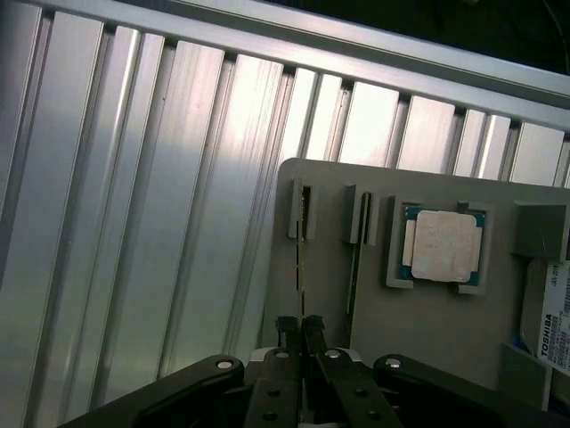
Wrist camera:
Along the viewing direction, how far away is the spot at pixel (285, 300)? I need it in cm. 22.8
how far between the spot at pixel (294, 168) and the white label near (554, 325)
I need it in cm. 17.8
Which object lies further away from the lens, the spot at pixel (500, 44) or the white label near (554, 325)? spot at pixel (500, 44)
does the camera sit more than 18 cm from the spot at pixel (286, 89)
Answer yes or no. Yes
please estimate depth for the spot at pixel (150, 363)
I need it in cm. 23.3
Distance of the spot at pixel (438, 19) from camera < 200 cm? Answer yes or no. Yes
